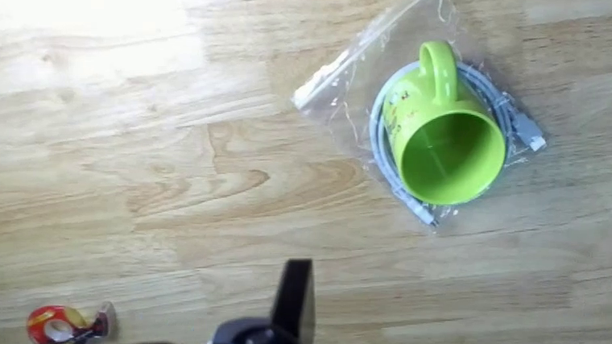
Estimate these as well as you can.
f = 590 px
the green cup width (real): 7.6 centimetres.
